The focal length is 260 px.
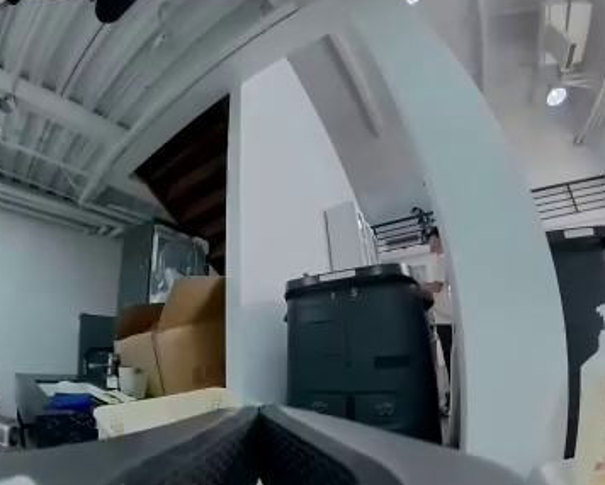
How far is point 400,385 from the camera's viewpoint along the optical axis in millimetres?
759

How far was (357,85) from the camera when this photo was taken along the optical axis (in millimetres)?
5751

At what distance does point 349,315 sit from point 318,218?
1345 millimetres

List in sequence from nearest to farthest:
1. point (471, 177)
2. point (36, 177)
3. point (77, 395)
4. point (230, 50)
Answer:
point (471, 177)
point (77, 395)
point (230, 50)
point (36, 177)

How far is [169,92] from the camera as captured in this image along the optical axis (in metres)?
1.504

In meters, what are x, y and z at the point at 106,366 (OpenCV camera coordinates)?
(-1.029, 0.644, 1.011)

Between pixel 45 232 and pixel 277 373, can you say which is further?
pixel 45 232

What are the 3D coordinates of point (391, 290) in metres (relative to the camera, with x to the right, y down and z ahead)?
(0.313, 0.160, 0.879)

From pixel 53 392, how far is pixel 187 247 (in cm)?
139.3

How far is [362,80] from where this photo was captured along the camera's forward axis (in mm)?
5659

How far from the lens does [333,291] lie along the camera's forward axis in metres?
0.946

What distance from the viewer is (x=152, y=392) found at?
0.854m

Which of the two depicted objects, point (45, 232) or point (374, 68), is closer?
point (45, 232)

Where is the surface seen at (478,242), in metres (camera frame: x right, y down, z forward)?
(0.373, -0.008, 0.509)

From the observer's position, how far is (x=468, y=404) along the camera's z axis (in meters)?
0.420

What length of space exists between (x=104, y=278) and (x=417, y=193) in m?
7.128

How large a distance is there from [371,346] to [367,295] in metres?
0.177

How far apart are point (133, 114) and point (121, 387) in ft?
6.897

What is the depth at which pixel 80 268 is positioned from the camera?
2542mm

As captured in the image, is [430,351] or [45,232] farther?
[45,232]

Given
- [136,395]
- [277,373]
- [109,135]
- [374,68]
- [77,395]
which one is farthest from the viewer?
[374,68]

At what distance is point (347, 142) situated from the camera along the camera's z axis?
6.558 meters

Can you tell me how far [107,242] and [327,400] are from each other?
359.7cm
